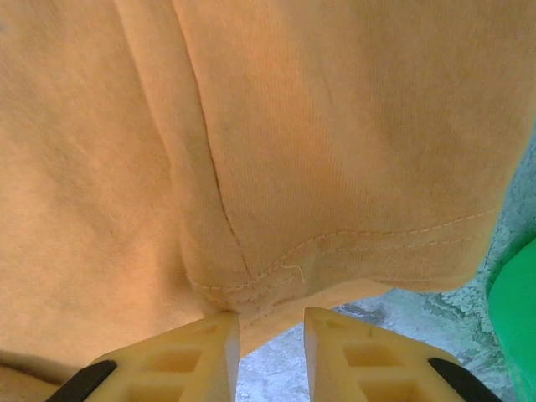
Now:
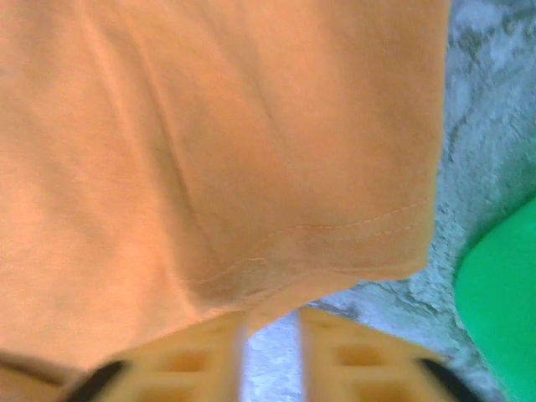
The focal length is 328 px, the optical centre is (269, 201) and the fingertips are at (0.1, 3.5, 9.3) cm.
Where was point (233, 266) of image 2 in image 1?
[264, 274]
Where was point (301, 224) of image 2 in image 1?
[346, 230]
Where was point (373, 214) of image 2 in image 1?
[433, 222]
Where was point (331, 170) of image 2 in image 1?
[391, 169]
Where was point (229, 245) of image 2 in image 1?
[262, 251]
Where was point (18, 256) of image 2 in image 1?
[18, 252]
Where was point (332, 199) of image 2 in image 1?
[387, 203]
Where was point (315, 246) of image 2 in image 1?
[358, 254]
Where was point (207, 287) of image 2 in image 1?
[233, 296]
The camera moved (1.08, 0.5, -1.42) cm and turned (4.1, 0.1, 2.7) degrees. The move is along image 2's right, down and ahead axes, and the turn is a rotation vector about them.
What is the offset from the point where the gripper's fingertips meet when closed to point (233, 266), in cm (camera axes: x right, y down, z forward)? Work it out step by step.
In image 1: (264, 274)
Lens distortion: small
Without the rotation = (264, 274) rotated by (-4.1, -0.1, -2.7) degrees = (267, 299)
Disparity in x = 267 - 233 = 34 px
Pixels from centre = 267 - 269 = -2 px
Depth = (focal length * move right - pixels from centre * move ahead) / disparity = (328 * 1.08 - (-2) * (-1.42)) / 34 = (354.24 - 2.84) / 34 = 351.4 / 34 = 10.3 cm
Right of the camera = (x - centre x) * depth / focal length = (233 - 269) * 10.3 / 328 = -1.1 cm
Down from the camera = (y - centre y) * depth / focal length = (266 - 201) * 10.3 / 328 = 2.0 cm
Offset = (right, down, depth) - fingertips = (-1.1, 2.0, 10.3) - (0.1, 3.5, 9.3) = (-1.2, -1.5, 1.0) cm
Between the fingers? no
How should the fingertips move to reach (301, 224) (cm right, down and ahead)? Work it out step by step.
In image 1: (346, 230)
Lens distortion: small
Without the rotation = (346, 230) rotated by (-4.1, -0.1, -2.7) degrees = (348, 250)
Disparity in x = 348 - 301 = 47 px
Pixels from centre = 348 - 269 = 79 px
Depth = (focal length * move right - pixels from centre * move ahead) / disparity = (328 * 1.08 - 79 * (-1.42)) / 47 = (354.24 - (-112.18)) / 47 = 466.42 / 47 = 9.9 cm
Right of the camera = (x - centre x) * depth / focal length = (301 - 269) * 9.9 / 328 = 1.0 cm
Down from the camera = (y - centre y) * depth / focal length = (224 - 201) * 9.9 / 328 = 0.7 cm
Offset = (right, down, depth) - fingertips = (1.0, 0.7, 9.9) - (0.1, 3.5, 9.3) = (0.9, -2.8, 0.6) cm
Between the fingers? no
